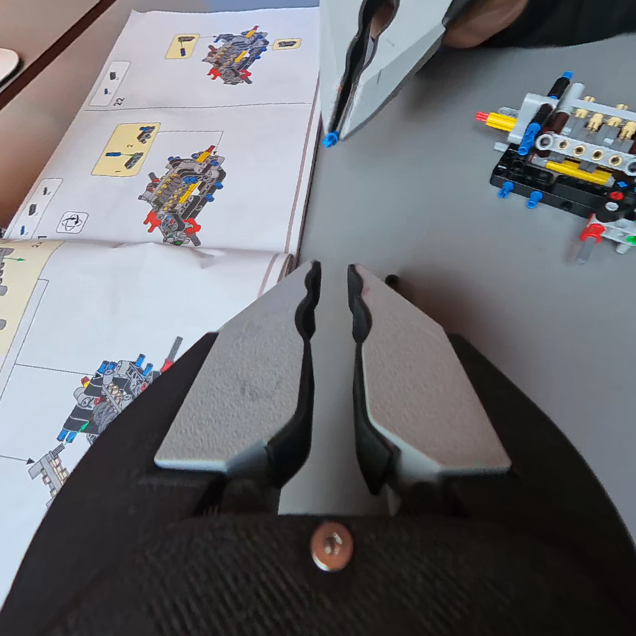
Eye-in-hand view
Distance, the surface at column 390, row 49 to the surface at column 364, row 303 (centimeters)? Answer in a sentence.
From the surface at column 390, row 49 to the surface at column 364, row 303 it is 12.4 centimeters.

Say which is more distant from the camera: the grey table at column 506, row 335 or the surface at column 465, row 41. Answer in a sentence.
When the grey table at column 506, row 335 and the surface at column 465, row 41 are compared by camera distance, the farther is the surface at column 465, row 41.

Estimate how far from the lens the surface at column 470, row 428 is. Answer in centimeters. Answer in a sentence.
Seen from the camera, the surface at column 470, row 428 lies at a depth of 7.0 centimeters.

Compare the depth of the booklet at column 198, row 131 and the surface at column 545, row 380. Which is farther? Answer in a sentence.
Comparing how far the booklet at column 198, row 131 and the surface at column 545, row 380 are from the camera, the farther is the booklet at column 198, row 131.

